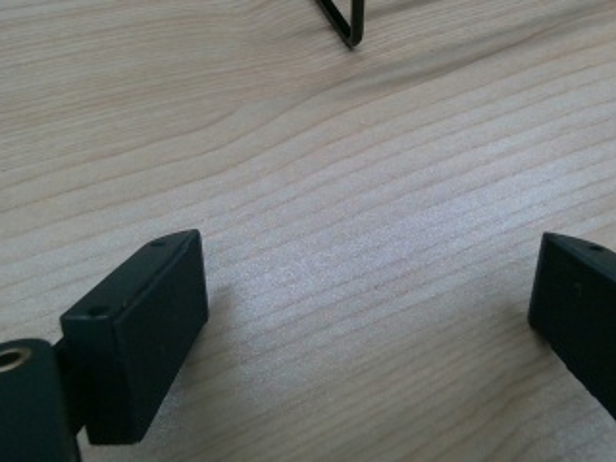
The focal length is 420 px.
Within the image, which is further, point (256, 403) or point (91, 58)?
point (91, 58)

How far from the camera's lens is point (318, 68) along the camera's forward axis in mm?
144

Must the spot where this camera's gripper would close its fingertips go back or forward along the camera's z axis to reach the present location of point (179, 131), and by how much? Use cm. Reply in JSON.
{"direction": "forward", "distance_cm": 2.0}

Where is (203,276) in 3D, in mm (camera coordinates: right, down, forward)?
(-22, 9, 88)

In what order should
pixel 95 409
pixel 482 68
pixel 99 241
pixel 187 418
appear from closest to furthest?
pixel 95 409 → pixel 187 418 → pixel 99 241 → pixel 482 68

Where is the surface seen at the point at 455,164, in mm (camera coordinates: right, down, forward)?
(44, -20, 123)

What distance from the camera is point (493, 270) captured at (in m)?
0.107

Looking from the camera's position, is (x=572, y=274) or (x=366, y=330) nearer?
(x=572, y=274)

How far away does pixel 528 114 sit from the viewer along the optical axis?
131 millimetres

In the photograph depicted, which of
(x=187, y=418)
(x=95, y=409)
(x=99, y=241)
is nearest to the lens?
(x=95, y=409)

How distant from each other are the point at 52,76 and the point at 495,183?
15.0cm

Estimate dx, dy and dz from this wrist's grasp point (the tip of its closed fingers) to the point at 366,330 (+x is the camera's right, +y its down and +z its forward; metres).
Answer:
(-0.001, 0.017, -0.011)

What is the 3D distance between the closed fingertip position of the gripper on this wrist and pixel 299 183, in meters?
0.029

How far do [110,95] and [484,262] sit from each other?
12.8 centimetres

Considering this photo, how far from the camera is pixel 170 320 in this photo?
0.076 metres

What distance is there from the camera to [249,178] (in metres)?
0.124

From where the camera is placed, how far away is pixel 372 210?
0.117 meters

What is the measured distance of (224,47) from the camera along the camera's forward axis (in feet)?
0.494

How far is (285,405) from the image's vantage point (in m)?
0.095

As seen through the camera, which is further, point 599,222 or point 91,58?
point 91,58

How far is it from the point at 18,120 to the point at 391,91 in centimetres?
12.1

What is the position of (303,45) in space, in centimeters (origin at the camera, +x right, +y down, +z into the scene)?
(-0.2, -6.7, 15.0)

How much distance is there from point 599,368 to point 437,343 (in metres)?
0.035

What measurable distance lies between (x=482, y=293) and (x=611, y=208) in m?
0.048

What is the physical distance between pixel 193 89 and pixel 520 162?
10.7cm

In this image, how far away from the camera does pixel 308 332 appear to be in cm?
10.2

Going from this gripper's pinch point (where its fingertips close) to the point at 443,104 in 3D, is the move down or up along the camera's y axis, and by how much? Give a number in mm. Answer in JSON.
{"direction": "up", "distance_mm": 49}
